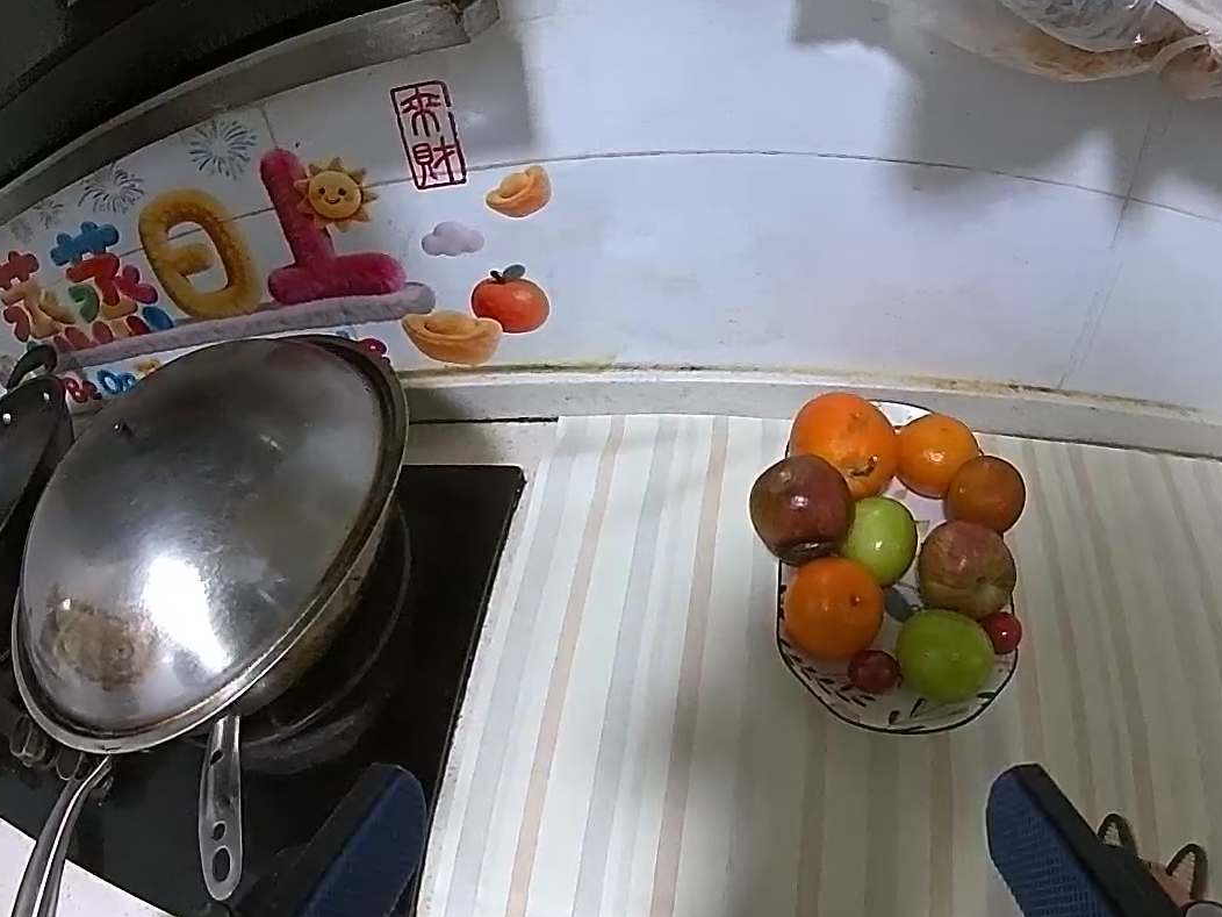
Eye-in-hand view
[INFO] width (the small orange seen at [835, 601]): 6.2 cm
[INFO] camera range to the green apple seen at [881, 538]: 44.9 cm
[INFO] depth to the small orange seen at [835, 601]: 41.7 cm
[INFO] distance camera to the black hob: 38.1 cm
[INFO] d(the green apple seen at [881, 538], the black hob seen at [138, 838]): 58.5 cm
